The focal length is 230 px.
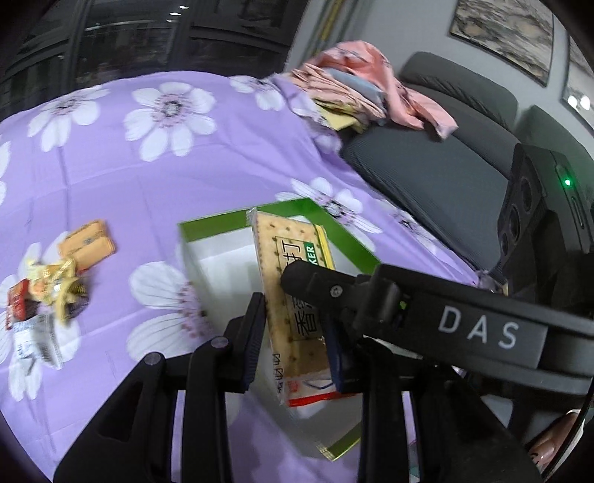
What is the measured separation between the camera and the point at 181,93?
42.7 cm

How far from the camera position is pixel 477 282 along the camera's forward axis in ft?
1.683

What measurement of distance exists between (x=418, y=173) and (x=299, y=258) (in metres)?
0.680

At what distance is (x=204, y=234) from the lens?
0.263 metres

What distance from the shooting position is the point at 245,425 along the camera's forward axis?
15.6cm

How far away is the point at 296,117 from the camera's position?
23.54 inches

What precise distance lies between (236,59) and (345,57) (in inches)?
30.42

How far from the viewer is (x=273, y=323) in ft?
0.350

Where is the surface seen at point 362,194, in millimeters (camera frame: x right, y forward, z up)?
(167, 561, 127)

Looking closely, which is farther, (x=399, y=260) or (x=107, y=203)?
(x=399, y=260)

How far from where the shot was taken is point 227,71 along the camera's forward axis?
39.03 inches

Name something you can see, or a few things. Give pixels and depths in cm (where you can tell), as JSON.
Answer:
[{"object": "soda cracker pack", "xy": [276, 272], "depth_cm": 11.9}, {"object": "green-rimmed white box", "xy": [349, 238], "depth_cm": 30.6}, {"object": "purple flowered cloth", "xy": [148, 156], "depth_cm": 39.9}, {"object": "orange biscuit pack", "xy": [87, 243]}, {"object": "dark sofa", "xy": [438, 171], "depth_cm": 61.0}]

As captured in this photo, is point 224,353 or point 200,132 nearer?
point 224,353

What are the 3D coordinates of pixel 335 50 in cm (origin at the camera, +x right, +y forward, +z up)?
(13.2, 57.9, 67.6)

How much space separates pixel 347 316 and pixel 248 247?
0.269 meters

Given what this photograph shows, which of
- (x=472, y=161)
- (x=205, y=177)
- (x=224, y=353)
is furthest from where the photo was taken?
(x=472, y=161)

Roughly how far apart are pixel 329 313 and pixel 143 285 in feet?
0.833

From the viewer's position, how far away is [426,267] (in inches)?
17.78
